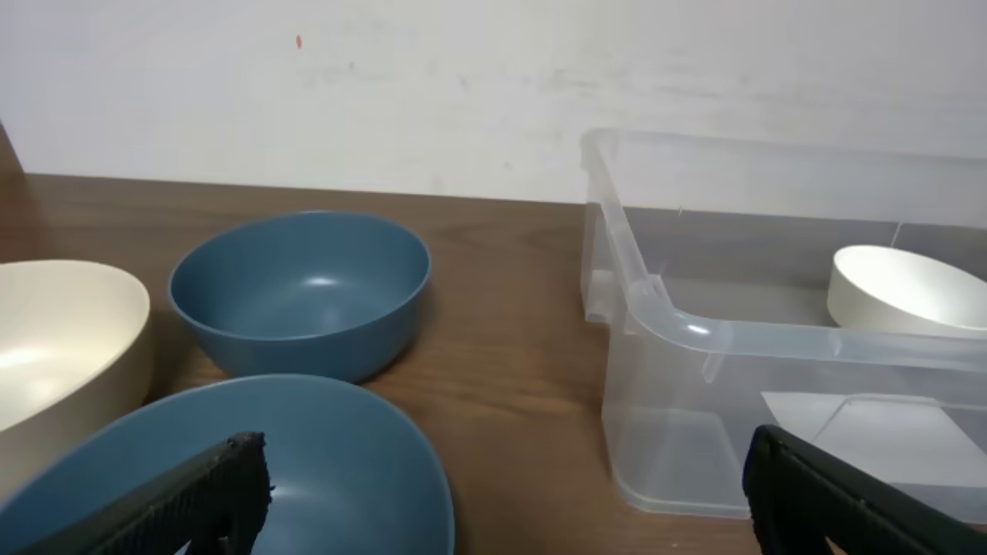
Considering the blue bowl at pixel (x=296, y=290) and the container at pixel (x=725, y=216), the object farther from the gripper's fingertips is the container.
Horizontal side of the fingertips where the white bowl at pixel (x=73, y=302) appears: left
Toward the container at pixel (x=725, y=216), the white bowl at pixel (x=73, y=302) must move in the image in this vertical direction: up.
